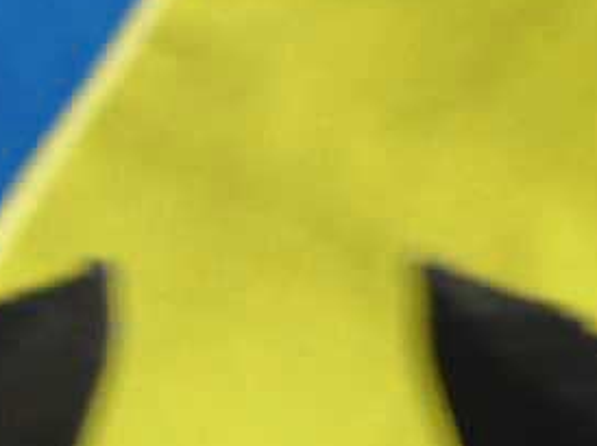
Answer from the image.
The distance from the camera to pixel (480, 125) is 347 millimetres.
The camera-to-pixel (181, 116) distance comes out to 345 millimetres.
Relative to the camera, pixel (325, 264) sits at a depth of 324 millimetres.
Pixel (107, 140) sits 340 millimetres from the camera.
